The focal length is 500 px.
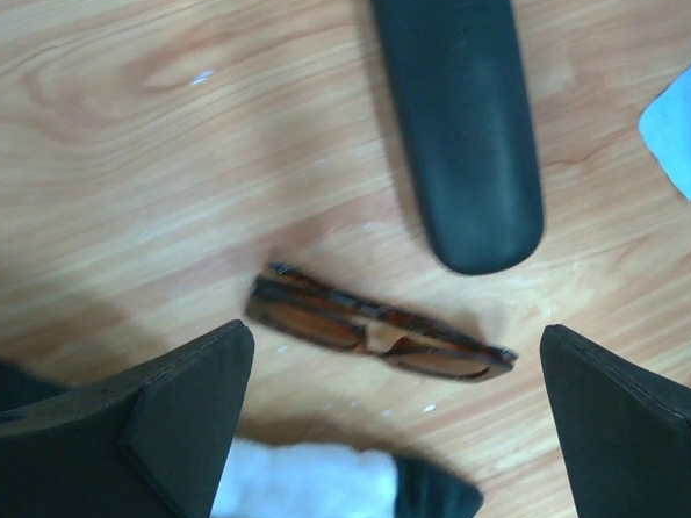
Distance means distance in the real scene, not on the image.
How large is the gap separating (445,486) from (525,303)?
4.79 inches

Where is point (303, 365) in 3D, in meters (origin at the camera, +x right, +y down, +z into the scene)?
(-0.023, 0.059, 0.284)

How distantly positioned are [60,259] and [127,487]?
0.202m

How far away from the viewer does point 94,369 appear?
0.895 ft

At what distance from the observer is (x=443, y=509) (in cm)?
29.6

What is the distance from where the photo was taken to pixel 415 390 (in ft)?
0.971

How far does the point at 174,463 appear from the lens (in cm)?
10.2

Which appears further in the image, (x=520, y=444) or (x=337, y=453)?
(x=520, y=444)

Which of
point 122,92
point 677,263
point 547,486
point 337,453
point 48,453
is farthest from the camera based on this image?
point 547,486

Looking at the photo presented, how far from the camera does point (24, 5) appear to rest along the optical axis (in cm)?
22.7

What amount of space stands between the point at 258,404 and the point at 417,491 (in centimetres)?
10.4

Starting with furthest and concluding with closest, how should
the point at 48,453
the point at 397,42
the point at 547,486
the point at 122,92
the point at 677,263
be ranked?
the point at 547,486 → the point at 677,263 → the point at 122,92 → the point at 397,42 → the point at 48,453

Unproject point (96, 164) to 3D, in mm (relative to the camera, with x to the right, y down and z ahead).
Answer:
(-115, -44, 246)

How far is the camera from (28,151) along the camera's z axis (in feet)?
0.795

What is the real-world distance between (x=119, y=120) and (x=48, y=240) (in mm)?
68

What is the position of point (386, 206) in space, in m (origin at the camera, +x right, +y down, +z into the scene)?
(0.022, -0.028, 0.265)

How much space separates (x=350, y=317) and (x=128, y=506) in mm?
183

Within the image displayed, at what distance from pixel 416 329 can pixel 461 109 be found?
4.52 inches

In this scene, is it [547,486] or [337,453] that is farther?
[547,486]

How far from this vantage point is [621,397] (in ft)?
0.295

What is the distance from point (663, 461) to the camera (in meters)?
0.075

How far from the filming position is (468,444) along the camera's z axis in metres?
0.311

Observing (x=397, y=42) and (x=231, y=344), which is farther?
(x=397, y=42)
